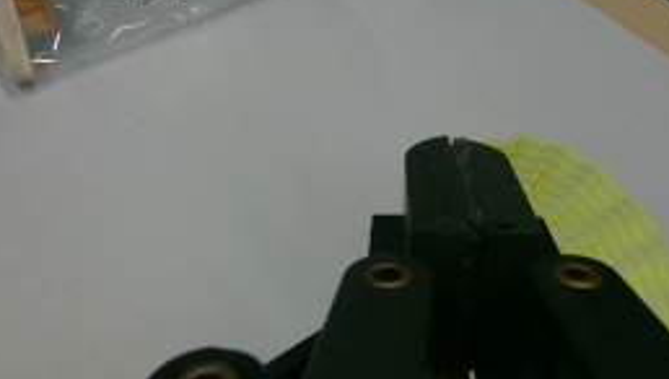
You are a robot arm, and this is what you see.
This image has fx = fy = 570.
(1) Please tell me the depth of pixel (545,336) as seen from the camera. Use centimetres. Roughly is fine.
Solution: That's 7 cm.
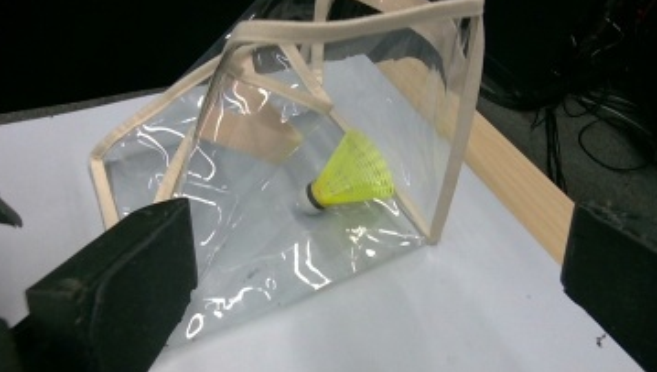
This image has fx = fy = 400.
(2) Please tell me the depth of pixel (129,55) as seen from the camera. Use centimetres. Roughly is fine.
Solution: That's 115 cm.
